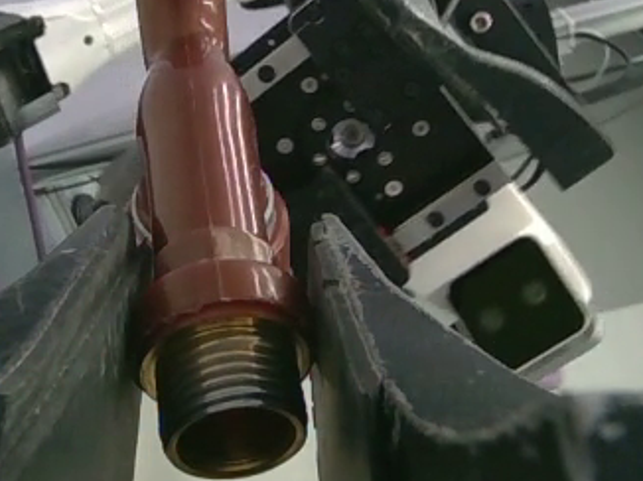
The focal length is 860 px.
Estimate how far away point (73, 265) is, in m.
0.112
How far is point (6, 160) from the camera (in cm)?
90.0
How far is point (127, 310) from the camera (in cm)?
9.8
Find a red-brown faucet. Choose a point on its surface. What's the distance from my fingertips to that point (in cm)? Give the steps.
Where the fingertips would meet: pixel (226, 225), depth: about 14.9 cm
Red-brown faucet: pixel (221, 306), depth: about 9.9 cm
Ahead = object depth - fingertip depth = 9.9 - 14.9 = -5.0 cm
Right of the fingertips: about 0.1 cm
Down from the fingertips: about 0.4 cm
Straight-line distance = sqrt(ahead^2 + right^2 + down^2) = sqrt((-5.0)^2 + 0.1^2 + 0.4^2) = 5.0 cm
